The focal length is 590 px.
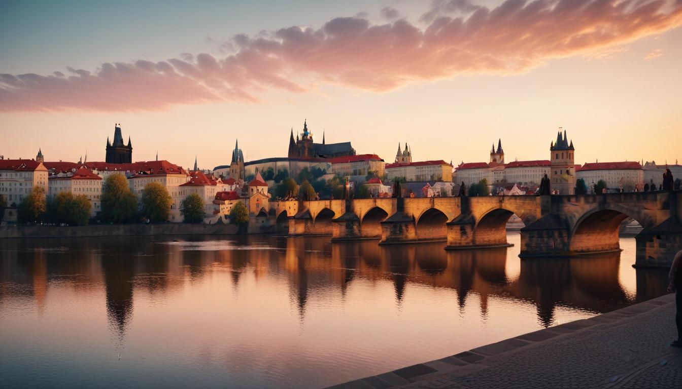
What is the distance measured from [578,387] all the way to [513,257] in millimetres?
32903

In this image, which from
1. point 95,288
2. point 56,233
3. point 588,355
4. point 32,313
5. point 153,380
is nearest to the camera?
point 588,355

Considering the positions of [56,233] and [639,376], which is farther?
[56,233]

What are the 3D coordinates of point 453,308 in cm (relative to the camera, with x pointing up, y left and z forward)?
(-449, -443, 2306)

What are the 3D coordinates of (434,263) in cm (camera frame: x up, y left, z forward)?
(-463, -622, 3906)

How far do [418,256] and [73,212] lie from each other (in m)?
54.3

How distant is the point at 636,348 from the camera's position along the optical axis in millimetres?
11773

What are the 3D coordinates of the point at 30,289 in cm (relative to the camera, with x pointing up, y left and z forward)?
(-473, 1535, 2894)

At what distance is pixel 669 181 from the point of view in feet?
107

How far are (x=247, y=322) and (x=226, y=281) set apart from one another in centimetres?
1151

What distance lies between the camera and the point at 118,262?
42.7 m

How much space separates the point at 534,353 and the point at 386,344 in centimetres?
609

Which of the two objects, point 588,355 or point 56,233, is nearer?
point 588,355

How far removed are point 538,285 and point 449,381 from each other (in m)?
19.2

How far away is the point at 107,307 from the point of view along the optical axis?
24156 millimetres

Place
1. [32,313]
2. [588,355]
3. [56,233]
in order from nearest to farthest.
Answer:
[588,355], [32,313], [56,233]

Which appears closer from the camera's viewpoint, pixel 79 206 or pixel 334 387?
pixel 334 387

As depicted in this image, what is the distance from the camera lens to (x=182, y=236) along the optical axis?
79.8 metres

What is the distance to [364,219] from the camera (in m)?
65.1

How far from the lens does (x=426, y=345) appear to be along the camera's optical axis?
57.2ft

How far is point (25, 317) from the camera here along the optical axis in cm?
2203

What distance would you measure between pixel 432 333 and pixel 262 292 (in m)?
11.5

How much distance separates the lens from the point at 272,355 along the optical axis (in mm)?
16516
